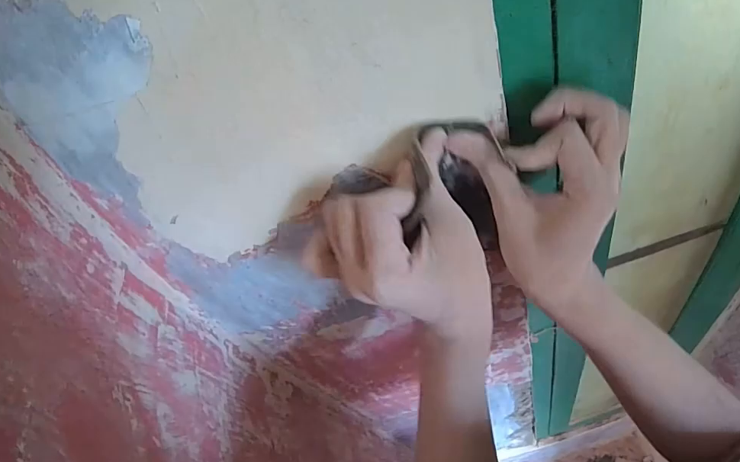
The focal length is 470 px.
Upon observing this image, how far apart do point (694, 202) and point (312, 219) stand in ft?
1.322

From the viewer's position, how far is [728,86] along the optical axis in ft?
0.971

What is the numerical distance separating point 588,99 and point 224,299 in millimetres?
319

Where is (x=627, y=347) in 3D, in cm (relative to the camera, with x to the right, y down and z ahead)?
(18.4, 8.5, 29.6)

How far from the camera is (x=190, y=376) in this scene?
13.60 inches

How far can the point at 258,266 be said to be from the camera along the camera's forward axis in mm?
362

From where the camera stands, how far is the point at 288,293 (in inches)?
15.63

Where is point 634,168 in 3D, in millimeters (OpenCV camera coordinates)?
(232, -59, 368)

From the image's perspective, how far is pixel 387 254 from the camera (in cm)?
26.1

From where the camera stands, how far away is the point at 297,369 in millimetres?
511

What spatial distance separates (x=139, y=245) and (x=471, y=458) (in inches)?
12.01

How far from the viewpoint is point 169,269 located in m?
0.348

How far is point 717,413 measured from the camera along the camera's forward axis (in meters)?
0.286

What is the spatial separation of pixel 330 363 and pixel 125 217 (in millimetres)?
306

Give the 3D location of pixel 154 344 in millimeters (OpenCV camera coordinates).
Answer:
(-165, 80, 318)

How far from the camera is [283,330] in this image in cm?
44.3

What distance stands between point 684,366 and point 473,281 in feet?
0.617
